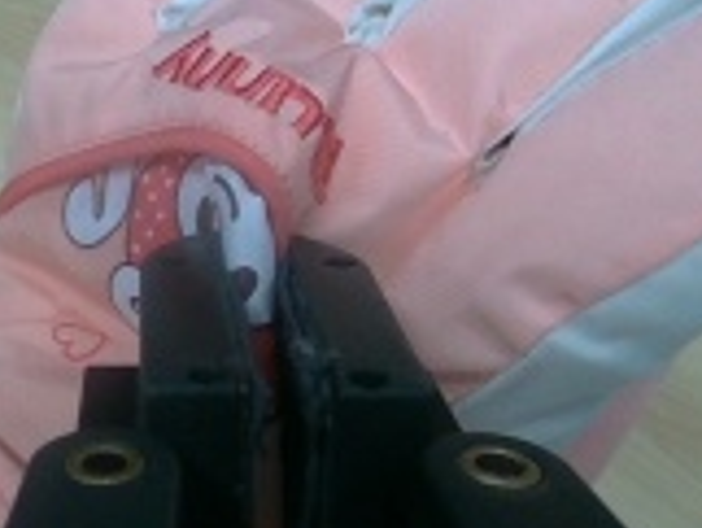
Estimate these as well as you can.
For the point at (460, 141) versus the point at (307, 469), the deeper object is the point at (460, 141).
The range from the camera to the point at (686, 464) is 12.8 inches.
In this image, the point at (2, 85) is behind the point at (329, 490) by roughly 10.8 inches.
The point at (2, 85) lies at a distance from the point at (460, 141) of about 11.0 inches.
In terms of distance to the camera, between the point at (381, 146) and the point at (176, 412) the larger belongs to the point at (381, 146).
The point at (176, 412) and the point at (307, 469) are 0.5 inches apart.
